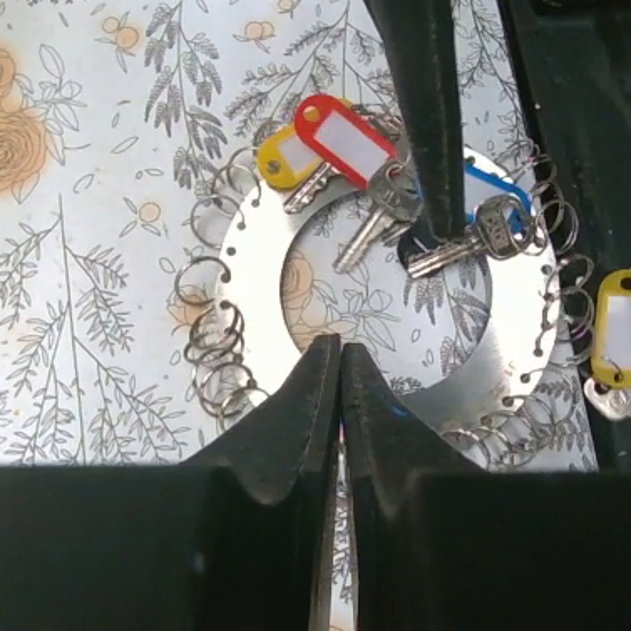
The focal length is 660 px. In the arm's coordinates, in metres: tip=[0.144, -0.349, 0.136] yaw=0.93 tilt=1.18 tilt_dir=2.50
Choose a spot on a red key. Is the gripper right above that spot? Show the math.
Red key: pixel (338, 136)
Going straight down, the gripper lands at: (349, 407)
Gap right in the picture ≈ -0.004 m
Gap up in the picture ≈ 0.109 m
Picture right, in the arm's axes = (cos(yaw), sin(yaw)) = (cos(0.93), sin(0.93)) = (0.598, 0.802)
Picture up, in the arm's axes = (-sin(yaw), cos(yaw)) = (-0.802, 0.598)
Move = gap right × picture right + gap up × picture up = -0.004 × (0.598, 0.802) + 0.109 × (-0.802, 0.598) = (-0.090, 0.062) m
Goal = tip + move = (0.144, -0.349) + (-0.090, 0.062) = (0.054, -0.287) m
Distance to move = √((-0.090)² + 0.062²) = 0.109 m
Lined up (within 0.02 m)? 0.109 ≥ 0.02, so no
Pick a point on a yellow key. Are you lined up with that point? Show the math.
Yellow key: pixel (618, 360)
Going straight down, the gripper lands at: (349, 407)
Gap right in the picture ≈ 0.107 m
Gap up in the picture ≈ 0.017 m
Picture right, in the arm's axes = (cos(yaw), sin(yaw)) = (cos(0.93), sin(0.93)) = (0.598, 0.802)
Picture up, in the arm's axes = (-sin(yaw), cos(yaw)) = (-0.802, 0.598)
Move = gap right × picture right + gap up × picture up = 0.107 × (0.598, 0.802) + 0.017 × (-0.802, 0.598) = (0.050, 0.096) m
Goal = tip + move = (0.144, -0.349) + (0.050, 0.096) = (0.194, -0.253) m
Distance to move = √(0.050² + 0.096²) = 0.108 m
Lined up (within 0.02 m)? 0.108 ≥ 0.02, so no
